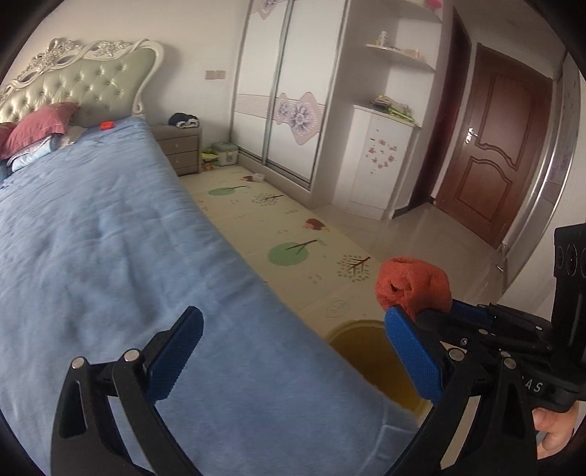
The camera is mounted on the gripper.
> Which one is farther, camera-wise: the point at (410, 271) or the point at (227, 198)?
point at (227, 198)
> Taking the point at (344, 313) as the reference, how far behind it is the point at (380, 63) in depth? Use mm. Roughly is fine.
226
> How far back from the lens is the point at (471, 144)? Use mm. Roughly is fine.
1567
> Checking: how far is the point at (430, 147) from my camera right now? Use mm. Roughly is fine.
1468
